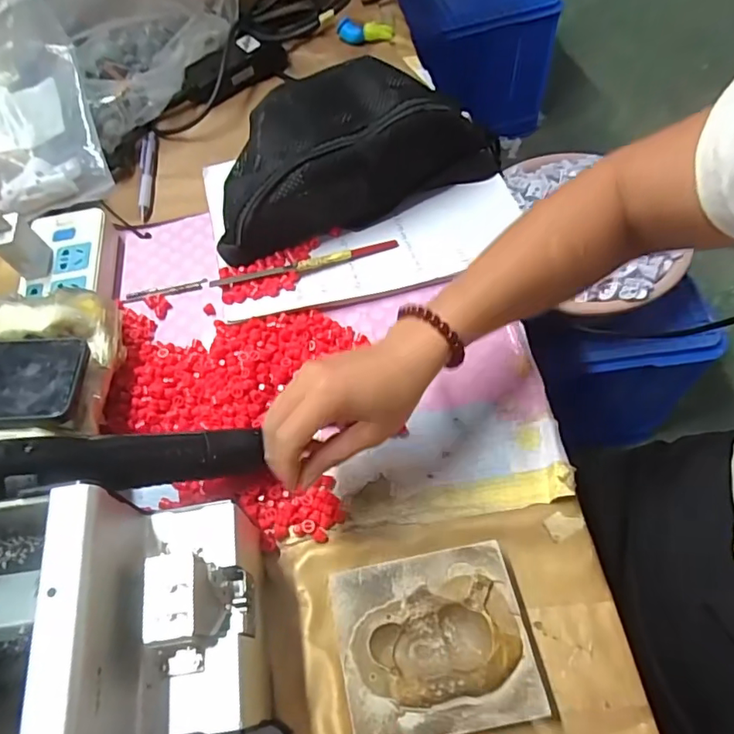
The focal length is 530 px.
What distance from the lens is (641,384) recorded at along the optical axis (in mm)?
1043

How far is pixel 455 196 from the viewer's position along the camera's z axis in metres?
0.558

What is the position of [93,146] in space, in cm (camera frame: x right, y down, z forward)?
(-28.9, -23.1, 56.1)

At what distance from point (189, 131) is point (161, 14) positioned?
0.497 ft

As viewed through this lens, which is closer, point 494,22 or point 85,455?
point 85,455

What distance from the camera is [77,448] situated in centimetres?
31.9

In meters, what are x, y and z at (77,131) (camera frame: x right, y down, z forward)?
(-0.310, -0.250, 0.570)

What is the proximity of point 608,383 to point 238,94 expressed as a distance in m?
0.807

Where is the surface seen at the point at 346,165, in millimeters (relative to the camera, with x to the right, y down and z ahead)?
(-20, -184, 500)

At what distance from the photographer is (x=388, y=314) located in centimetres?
48.5

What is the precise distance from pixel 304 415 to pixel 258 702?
0.183m

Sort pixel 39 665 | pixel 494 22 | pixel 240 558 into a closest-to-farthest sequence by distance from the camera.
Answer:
pixel 39 665 < pixel 240 558 < pixel 494 22

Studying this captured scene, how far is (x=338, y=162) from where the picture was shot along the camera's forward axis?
1.622 ft

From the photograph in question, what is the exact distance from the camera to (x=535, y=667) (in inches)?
12.32

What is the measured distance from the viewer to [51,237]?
54.4 cm

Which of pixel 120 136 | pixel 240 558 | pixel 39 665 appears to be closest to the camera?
pixel 39 665

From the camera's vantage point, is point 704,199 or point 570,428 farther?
point 570,428

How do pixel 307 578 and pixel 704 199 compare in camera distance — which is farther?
pixel 307 578

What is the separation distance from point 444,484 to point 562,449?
93 mm

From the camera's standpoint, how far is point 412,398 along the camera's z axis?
0.333m

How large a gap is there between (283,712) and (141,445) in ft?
0.636

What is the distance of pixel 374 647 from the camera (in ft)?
1.054

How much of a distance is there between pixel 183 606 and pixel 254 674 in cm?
9.2
